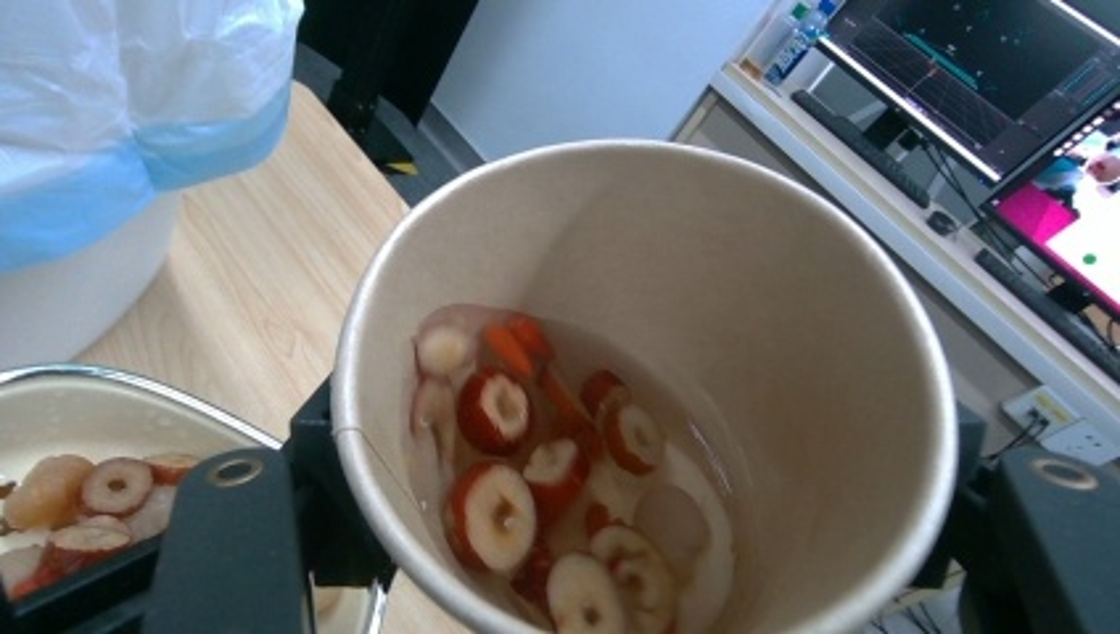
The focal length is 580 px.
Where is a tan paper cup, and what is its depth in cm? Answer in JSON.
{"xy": [740, 305], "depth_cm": 10.6}
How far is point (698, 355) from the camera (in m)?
0.121
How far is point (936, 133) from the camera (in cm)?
160.1
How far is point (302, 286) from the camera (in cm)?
41.4
